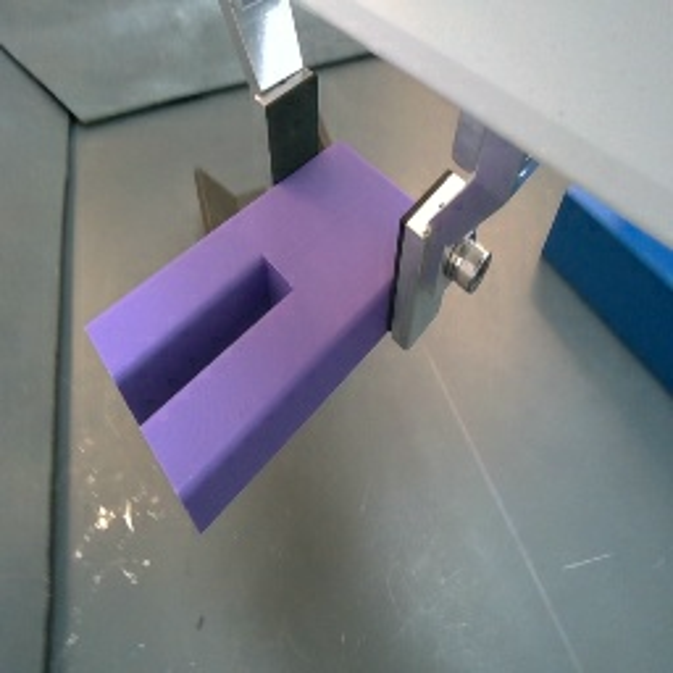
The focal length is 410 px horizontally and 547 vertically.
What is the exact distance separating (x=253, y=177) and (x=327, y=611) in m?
0.293

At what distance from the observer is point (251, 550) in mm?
230

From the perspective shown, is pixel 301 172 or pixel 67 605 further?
pixel 67 605

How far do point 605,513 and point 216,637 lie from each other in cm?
22.3

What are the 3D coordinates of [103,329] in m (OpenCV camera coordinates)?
(-0.070, -0.001, 0.126)

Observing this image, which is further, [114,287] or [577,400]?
[114,287]

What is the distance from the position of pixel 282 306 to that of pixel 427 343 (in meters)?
0.184

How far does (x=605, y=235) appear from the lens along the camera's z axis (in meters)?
0.279

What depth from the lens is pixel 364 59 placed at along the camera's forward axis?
496mm

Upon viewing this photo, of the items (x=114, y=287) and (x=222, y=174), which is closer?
(x=114, y=287)

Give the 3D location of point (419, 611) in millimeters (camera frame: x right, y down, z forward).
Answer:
(47, 108, 214)

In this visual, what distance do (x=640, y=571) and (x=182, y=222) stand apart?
1.225 ft

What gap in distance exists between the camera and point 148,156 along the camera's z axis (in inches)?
16.22

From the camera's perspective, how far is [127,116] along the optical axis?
449 mm

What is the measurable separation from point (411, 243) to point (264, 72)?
2.82 inches

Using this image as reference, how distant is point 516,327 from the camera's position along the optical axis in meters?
0.300

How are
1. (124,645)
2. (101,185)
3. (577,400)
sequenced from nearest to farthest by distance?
(124,645) < (577,400) < (101,185)

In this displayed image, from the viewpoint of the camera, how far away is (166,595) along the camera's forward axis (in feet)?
0.723

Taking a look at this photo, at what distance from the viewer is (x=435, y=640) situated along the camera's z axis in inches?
8.15

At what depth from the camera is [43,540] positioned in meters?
0.225

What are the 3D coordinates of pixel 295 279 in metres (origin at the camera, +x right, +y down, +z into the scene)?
(-0.011, -0.014, 0.137)

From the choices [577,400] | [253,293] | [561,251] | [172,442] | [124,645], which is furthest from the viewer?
[561,251]

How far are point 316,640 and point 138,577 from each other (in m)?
0.102
